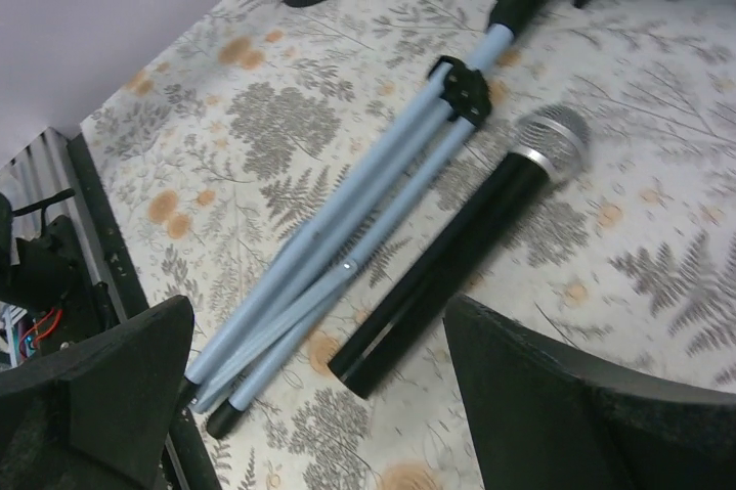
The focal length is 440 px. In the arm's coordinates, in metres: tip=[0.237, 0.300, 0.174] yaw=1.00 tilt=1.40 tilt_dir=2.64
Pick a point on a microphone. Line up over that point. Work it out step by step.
Microphone: at (547, 158)
Going straight down, the gripper lands at: (423, 395)
Offset right in the picture ≈ 0.101 m
Offset up in the picture ≈ 0.129 m
Picture right, in the arm's axes = (cos(yaw), sin(yaw)) = (cos(1.00), sin(1.00)) = (0.540, 0.841)
Picture up, in the arm's axes = (-sin(yaw), cos(yaw)) = (-0.841, 0.540)
Move = offset right × picture right + offset up × picture up = 0.101 × (0.540, 0.841) + 0.129 × (-0.841, 0.540) = (-0.054, 0.155) m
Goal = tip + move = (0.237, 0.300) + (-0.054, 0.155) = (0.183, 0.455) m
Length of the move = √((-0.054)² + 0.155²) = 0.164 m
Lined up before moving (within 0.02 m)? 0.164 ≥ 0.02, so no
